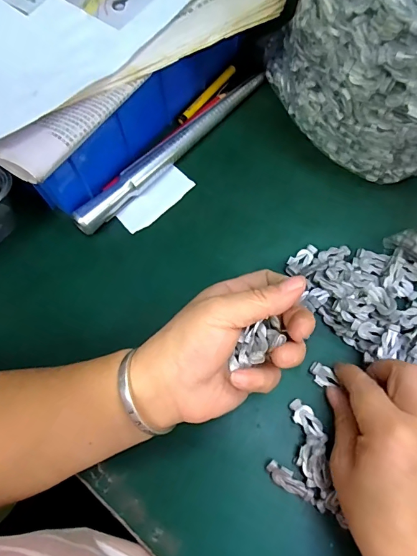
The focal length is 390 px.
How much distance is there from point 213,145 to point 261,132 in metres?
0.051

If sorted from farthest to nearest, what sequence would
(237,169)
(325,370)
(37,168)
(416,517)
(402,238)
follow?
(237,169) > (402,238) > (325,370) > (37,168) > (416,517)

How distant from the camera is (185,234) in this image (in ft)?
1.145

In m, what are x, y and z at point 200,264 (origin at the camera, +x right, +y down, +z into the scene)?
(-0.007, -0.012, 0.338)

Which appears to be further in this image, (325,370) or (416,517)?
(325,370)

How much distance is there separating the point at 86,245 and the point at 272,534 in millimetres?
267

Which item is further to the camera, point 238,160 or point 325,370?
point 238,160

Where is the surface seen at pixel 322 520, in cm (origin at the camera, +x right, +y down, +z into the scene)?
(7.7, 16.6, 26.5)

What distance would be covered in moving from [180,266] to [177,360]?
124 mm

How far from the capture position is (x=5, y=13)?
31.0 cm

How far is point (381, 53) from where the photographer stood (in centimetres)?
22.4

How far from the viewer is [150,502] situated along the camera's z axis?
27.4 cm

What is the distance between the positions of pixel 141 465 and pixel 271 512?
0.097 m

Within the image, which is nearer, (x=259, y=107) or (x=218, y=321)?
(x=218, y=321)

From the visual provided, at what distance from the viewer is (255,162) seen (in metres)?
0.377

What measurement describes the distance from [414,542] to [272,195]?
27.5 cm

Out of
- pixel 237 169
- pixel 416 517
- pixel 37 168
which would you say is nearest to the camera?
pixel 416 517

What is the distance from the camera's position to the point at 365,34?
0.766ft

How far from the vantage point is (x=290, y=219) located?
35.6 centimetres

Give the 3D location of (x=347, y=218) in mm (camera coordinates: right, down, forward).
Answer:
(128, -55, 356)

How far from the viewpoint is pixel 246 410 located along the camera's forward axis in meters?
0.297

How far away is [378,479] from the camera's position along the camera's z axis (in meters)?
0.219

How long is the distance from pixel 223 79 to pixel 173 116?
75 mm
